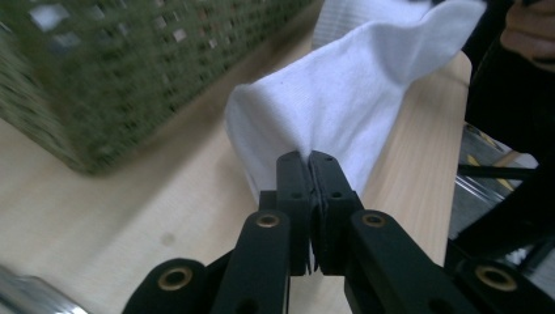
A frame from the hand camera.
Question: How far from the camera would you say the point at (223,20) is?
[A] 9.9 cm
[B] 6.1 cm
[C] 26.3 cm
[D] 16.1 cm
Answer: D

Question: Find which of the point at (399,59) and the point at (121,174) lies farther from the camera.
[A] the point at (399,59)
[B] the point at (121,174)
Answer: A

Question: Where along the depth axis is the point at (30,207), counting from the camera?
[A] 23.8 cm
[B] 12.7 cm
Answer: B

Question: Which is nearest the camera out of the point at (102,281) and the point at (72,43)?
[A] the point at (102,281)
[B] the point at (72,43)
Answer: B

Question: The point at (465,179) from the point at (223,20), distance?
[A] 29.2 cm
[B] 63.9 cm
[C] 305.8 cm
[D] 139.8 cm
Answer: D

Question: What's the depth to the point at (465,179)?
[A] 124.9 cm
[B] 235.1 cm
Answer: A

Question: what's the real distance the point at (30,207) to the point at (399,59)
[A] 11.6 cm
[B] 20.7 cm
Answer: B

